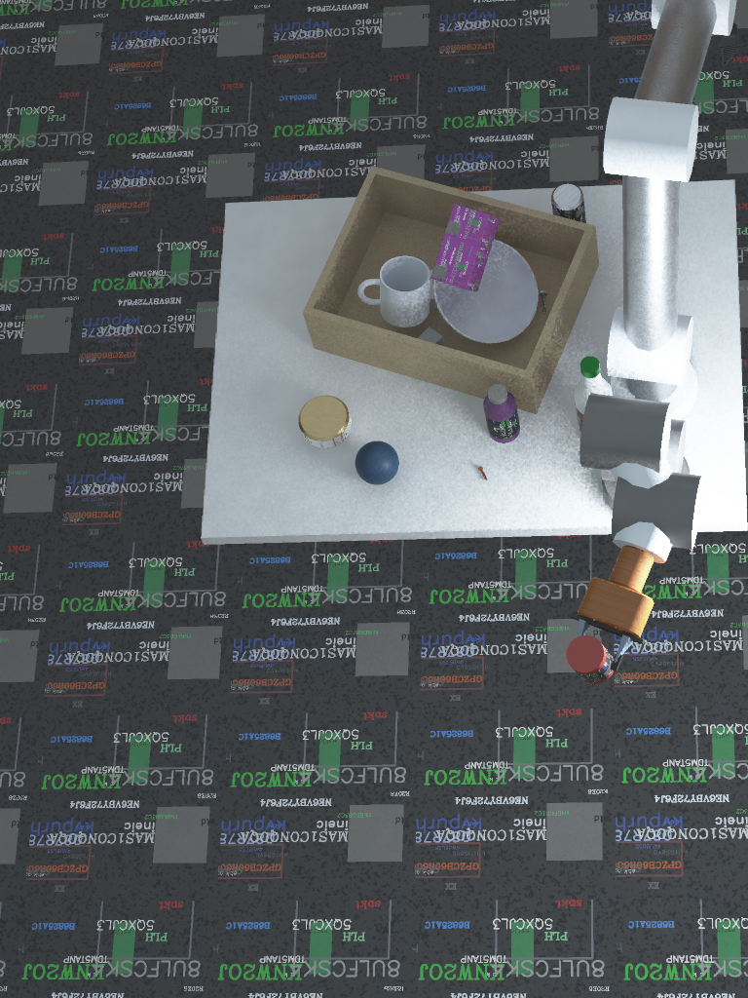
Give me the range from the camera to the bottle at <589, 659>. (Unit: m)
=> ~3.35 m
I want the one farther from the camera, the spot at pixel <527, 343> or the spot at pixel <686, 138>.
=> the spot at pixel <527, 343>
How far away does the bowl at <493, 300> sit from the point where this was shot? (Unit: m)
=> ~3.99 m
